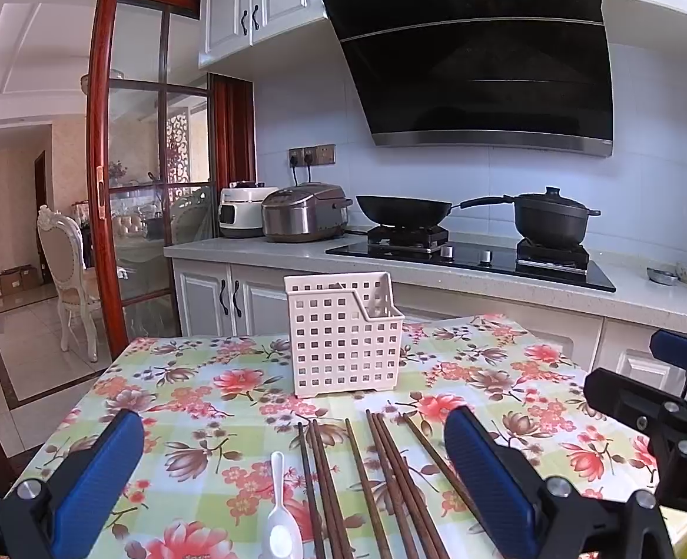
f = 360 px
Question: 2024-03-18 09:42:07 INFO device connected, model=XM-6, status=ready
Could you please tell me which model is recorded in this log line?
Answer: The recorded model is XM-6.

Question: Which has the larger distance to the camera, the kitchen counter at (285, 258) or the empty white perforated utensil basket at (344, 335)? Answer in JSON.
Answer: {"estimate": "kitchen counter"}

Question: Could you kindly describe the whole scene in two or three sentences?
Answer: A table with a flower-patterned cover stands in a kitchen, holding a pale perforated basket, a white spoon and several brown chopsticks. Behind it, a counter carries two cooking appliances and a gas hob with a black pan and a black lidded pot, under a large dark range hood. To the left, a red-framed glass door opens towards a room with an ornate chair.

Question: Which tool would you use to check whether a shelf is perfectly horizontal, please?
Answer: A spirit level

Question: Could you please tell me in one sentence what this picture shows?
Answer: It shows a kitchen where a robot's grippers are positioned over a table with a floral cover, with cooking equipment on the counter behind.

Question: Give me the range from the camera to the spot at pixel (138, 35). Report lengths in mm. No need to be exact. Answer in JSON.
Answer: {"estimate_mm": 1225}

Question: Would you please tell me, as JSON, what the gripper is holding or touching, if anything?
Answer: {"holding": null, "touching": null}

